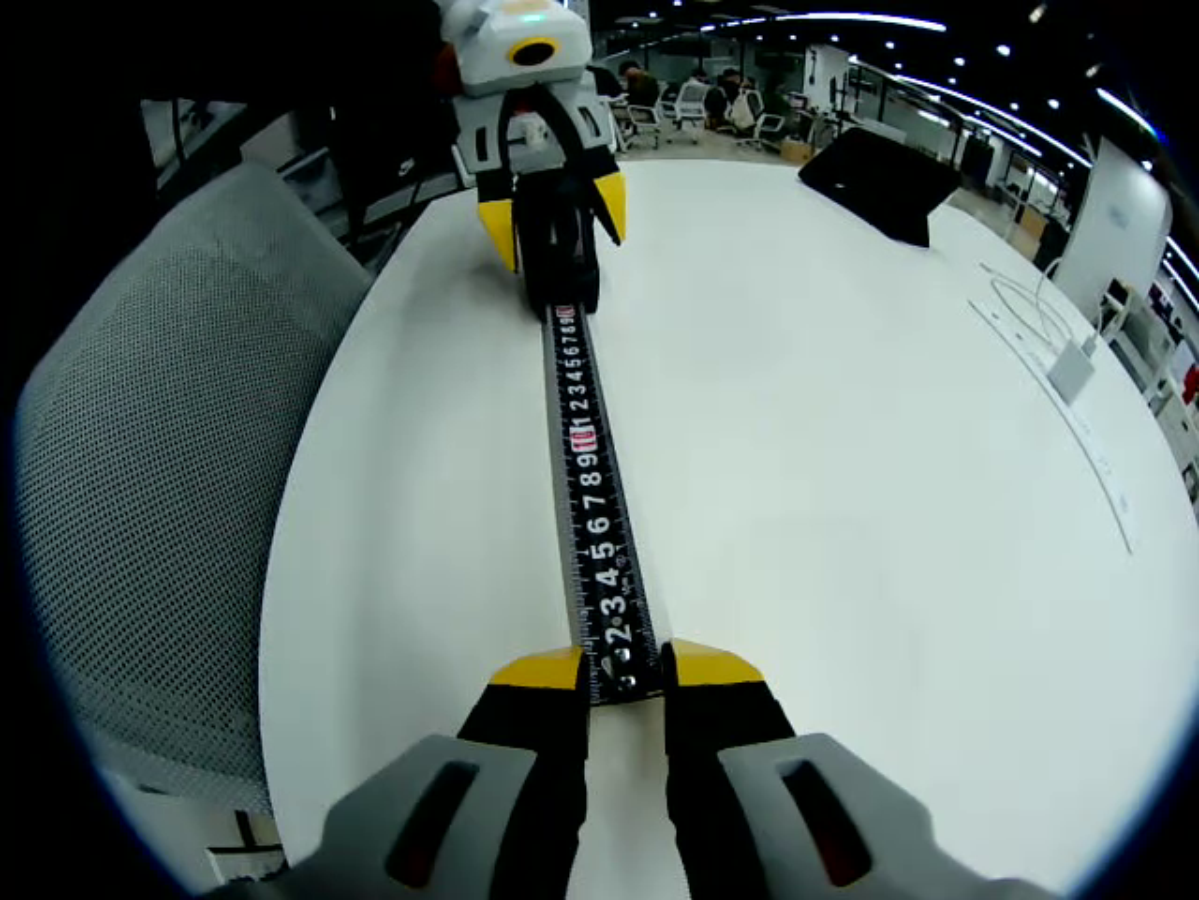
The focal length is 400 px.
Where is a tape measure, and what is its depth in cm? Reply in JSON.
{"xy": [606, 589], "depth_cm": 12.7}
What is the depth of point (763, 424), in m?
0.177
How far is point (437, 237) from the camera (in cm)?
35.4
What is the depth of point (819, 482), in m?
0.158
